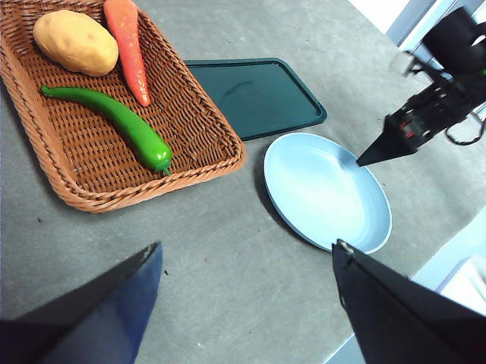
planar end effector move to the potato @ x=76, y=41: 193 millimeters to the left, 83 millimeters up
lateral correction for the carrot @ x=124, y=45: left
TCP advance needed to reach the carrot @ x=124, y=45: 337 millimeters
Cam-frame fingertip up/down to face the carrot @ x=124, y=45: up
the potato @ x=76, y=41 along-axis offset from the gripper tips: 303 millimeters
TCP to the wicker basket @ x=83, y=165 along tool axis: 223 millimeters
the pepper @ x=114, y=121 along-axis offset from the gripper tips: 264 millimeters
